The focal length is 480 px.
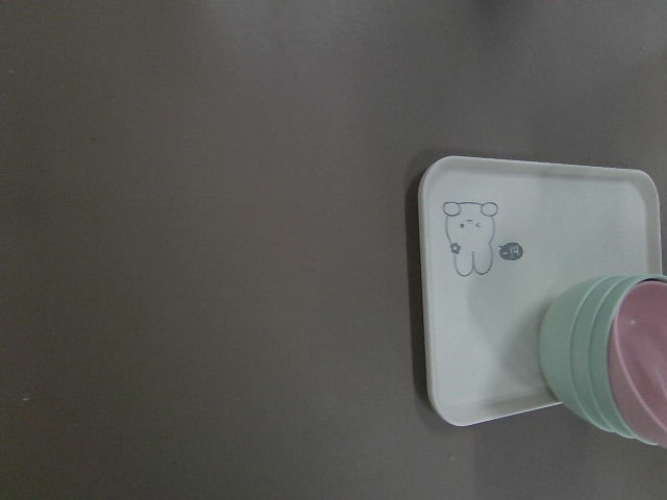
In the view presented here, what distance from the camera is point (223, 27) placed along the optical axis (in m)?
0.33

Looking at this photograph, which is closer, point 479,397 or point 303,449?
point 303,449

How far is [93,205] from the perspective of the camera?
0.29 meters

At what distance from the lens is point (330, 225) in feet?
1.17

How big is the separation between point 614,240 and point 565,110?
142 mm

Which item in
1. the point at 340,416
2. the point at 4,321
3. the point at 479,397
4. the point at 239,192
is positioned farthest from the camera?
the point at 479,397

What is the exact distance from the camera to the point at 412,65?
39.2 centimetres

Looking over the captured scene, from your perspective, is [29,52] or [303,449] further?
[303,449]

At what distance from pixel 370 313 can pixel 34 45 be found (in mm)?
276

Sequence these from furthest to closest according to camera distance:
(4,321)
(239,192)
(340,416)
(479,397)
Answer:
(479,397) → (340,416) → (239,192) → (4,321)

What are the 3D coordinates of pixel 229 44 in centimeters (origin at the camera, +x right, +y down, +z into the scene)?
(-7.0, -14.1, 32.7)

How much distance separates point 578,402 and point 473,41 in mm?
317

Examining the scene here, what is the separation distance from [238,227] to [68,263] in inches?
4.07

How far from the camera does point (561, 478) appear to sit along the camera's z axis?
1.506ft

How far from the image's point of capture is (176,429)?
1.009ft

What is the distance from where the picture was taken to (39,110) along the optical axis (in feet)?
0.91

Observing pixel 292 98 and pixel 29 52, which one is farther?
pixel 292 98

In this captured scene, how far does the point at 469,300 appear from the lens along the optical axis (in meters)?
0.41

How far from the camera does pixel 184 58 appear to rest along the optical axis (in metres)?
0.31

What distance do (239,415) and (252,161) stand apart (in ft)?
0.56

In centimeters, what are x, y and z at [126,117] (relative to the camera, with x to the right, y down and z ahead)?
(-12.8, -8.4, 29.8)

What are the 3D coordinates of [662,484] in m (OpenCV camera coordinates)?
(0.362, 0.256, 0.530)

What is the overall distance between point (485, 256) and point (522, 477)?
205 millimetres
